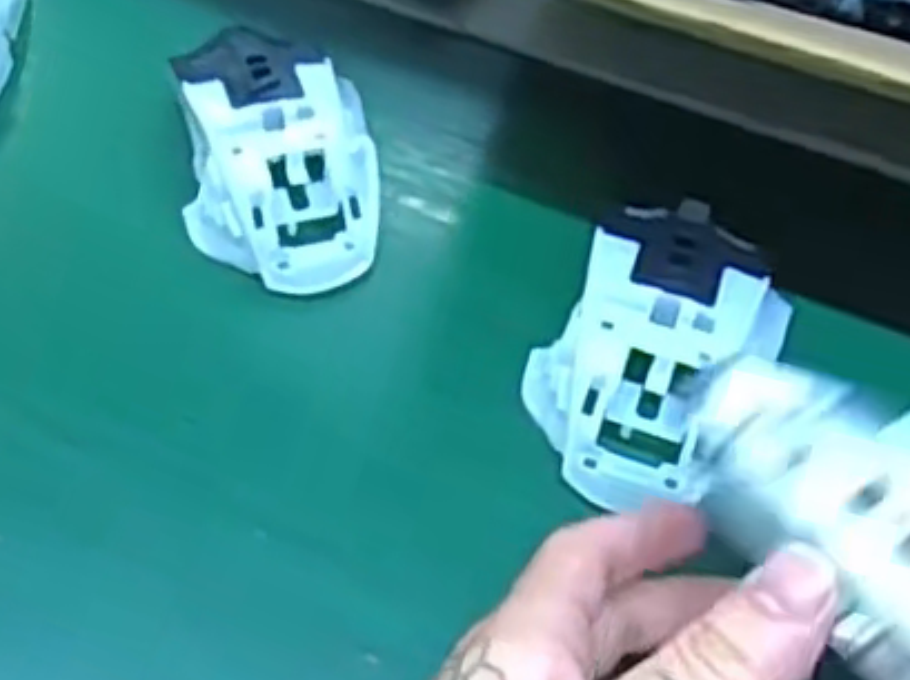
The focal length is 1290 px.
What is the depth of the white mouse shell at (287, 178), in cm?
44.7
